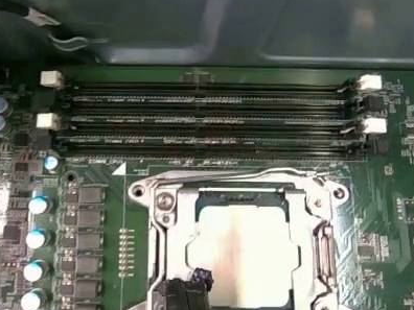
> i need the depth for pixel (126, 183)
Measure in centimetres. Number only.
19.5
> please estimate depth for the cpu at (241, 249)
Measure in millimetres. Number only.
188
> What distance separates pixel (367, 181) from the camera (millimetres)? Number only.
208
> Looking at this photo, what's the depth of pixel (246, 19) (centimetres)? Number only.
17.0
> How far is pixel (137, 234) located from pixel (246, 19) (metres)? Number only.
0.107
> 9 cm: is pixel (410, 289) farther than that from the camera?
yes
